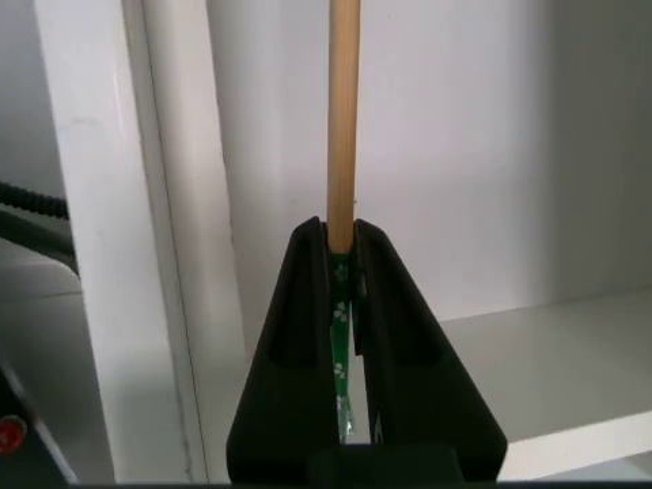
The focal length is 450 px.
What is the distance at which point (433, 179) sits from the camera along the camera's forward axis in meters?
0.264

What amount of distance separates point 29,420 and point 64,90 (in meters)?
0.412

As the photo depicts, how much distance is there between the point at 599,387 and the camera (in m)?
0.198

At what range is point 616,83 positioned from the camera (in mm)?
269

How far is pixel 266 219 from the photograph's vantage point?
24.3 cm

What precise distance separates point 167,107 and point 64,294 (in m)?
0.334

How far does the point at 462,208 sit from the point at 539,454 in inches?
5.62

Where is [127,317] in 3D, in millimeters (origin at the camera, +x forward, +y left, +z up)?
(104, 49, -18)

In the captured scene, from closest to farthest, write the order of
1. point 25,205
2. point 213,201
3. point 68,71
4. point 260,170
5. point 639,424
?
point 68,71
point 213,201
point 639,424
point 260,170
point 25,205

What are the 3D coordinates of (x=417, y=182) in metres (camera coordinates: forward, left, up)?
(0.263, -0.053, 0.036)

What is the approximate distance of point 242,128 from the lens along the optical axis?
0.777 ft

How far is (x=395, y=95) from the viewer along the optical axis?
252 millimetres

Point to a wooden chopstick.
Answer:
[344,122]

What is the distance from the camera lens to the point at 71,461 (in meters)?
0.395

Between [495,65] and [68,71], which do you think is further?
[495,65]

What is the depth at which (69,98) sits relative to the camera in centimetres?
9.2

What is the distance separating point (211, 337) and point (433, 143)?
183 mm

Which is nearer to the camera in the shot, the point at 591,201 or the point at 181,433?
the point at 181,433
